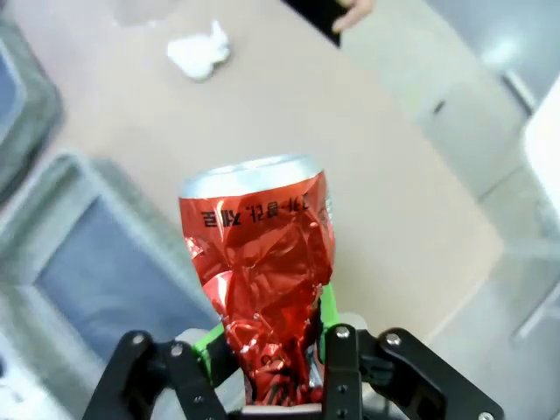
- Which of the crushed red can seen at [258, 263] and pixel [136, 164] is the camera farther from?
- Pixel [136, 164].
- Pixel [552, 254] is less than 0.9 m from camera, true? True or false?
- False.
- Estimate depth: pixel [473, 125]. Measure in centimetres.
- 121.7 cm.
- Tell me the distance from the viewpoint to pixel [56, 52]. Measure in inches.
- 12.9 in.
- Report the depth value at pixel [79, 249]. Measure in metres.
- 0.315 m.
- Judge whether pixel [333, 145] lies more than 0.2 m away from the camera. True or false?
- True.
